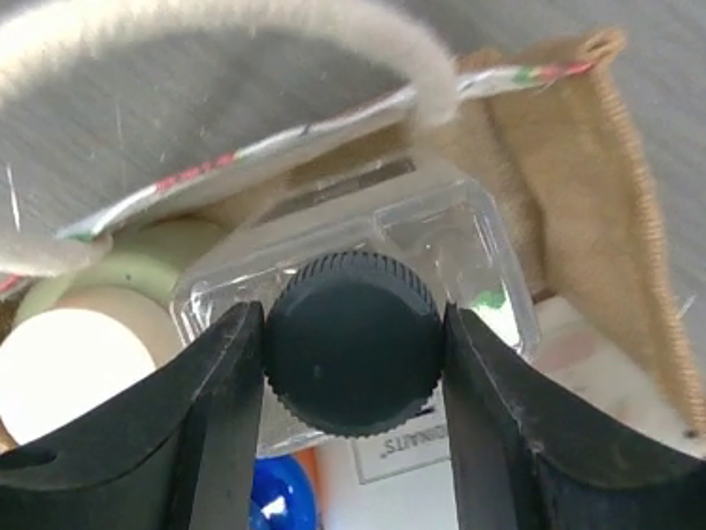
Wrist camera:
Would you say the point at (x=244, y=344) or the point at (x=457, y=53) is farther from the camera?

Of the point at (x=244, y=344) and the point at (x=457, y=53), the one with the larger depth is the point at (x=457, y=53).

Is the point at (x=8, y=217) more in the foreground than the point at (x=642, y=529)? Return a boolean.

false

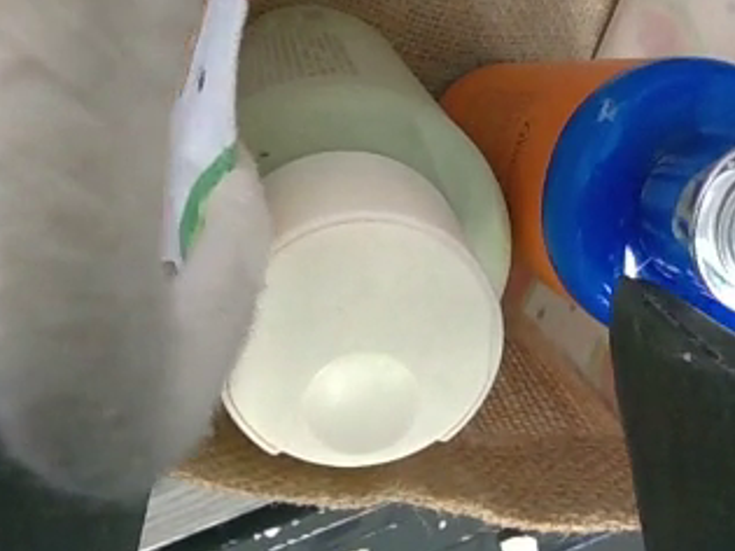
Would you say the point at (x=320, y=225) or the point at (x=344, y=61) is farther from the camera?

Of the point at (x=320, y=225) and the point at (x=344, y=61), the one with the larger depth is the point at (x=344, y=61).

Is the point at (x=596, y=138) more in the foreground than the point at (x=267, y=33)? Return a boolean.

true

